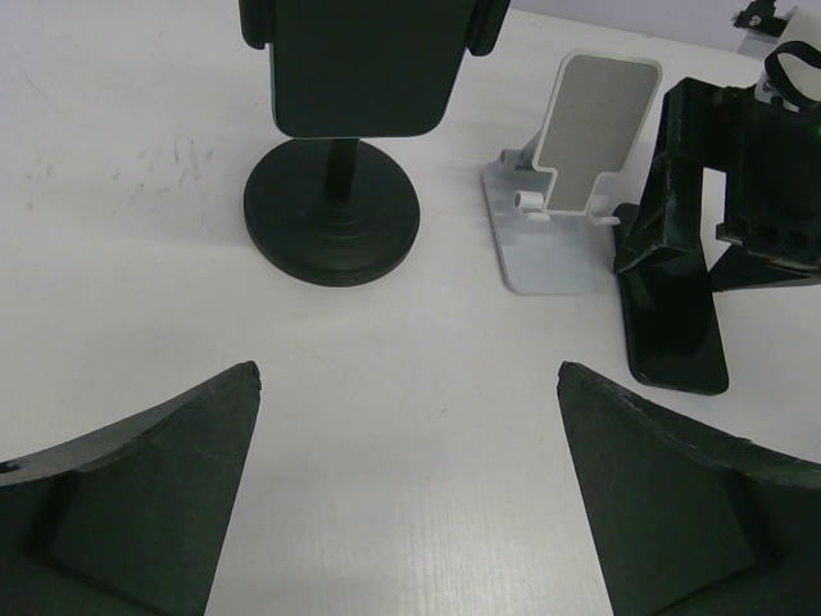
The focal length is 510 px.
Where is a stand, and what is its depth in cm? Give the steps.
Location: (331, 205)
Endpoints: (246, 215), (419, 210)
Size in pixels = √((419 − 246)² + (215 − 210)²) = 173 px
Physical size ≈ 10.8 cm
Depth = focal length × physical size ÷ size in pixels = 510 × 10.8 ÷ 173 = 31.8 cm
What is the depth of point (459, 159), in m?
0.38
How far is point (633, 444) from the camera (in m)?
0.10
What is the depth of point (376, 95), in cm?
19.1
